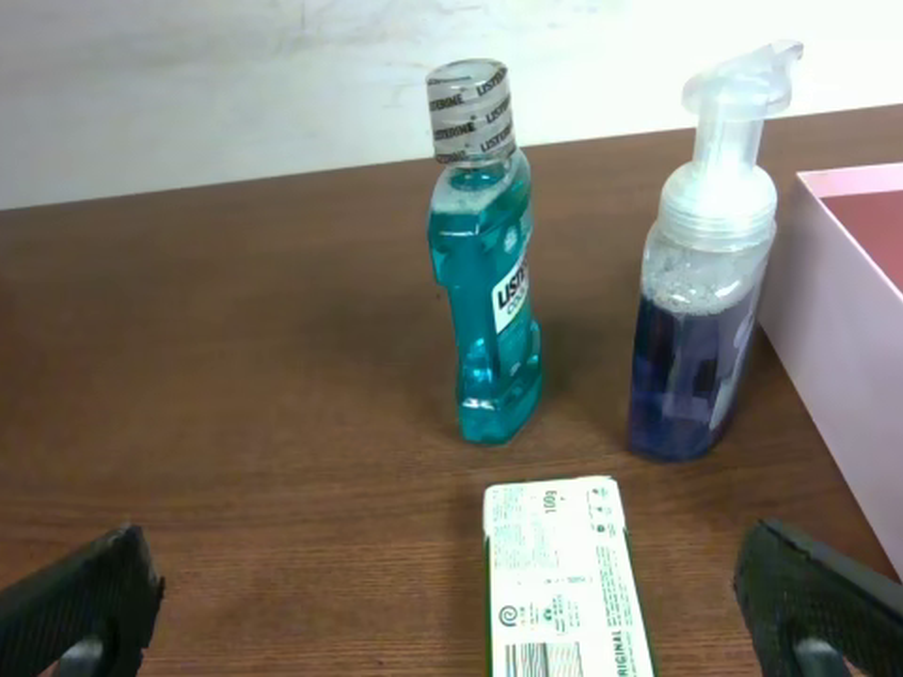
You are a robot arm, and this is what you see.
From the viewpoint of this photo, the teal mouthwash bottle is 23.7 centimeters away.
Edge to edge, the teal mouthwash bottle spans 4.0 centimeters.
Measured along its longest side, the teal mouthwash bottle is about 17.6 centimeters.
